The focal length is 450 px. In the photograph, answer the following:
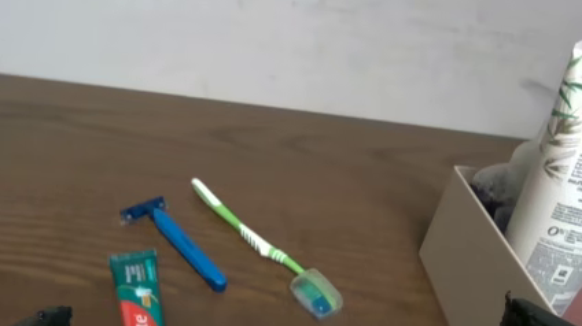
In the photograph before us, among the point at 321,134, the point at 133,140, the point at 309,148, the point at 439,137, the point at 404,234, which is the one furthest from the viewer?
the point at 439,137

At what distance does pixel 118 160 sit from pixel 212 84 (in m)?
0.201

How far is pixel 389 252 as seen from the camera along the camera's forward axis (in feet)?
1.283

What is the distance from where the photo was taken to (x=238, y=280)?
0.334 m

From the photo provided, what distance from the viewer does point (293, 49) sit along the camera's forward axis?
0.585 metres

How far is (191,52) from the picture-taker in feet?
1.907

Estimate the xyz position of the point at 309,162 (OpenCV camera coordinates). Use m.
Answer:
(0.021, -0.001, 0.507)

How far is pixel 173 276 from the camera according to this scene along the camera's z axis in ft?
1.072

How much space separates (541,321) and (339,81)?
546mm

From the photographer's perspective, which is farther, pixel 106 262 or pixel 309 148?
pixel 309 148

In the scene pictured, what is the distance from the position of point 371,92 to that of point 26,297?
47.7cm

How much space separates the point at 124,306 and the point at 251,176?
21.2cm

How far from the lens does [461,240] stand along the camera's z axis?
0.319m

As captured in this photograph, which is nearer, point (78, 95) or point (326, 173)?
point (326, 173)

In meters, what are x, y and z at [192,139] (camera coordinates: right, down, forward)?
(-0.113, -0.027, 0.511)

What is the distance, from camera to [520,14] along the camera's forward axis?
22.65 inches

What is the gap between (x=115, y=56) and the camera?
0.579 meters
